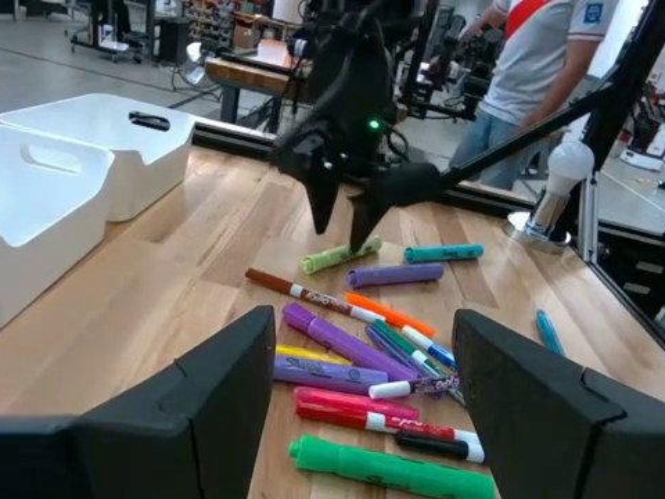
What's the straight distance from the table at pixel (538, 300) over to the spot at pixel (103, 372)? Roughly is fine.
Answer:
Around 0.45 metres
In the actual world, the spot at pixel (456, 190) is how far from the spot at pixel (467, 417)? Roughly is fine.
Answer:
Around 0.50 metres
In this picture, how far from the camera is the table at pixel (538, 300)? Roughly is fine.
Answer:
Around 0.52 metres
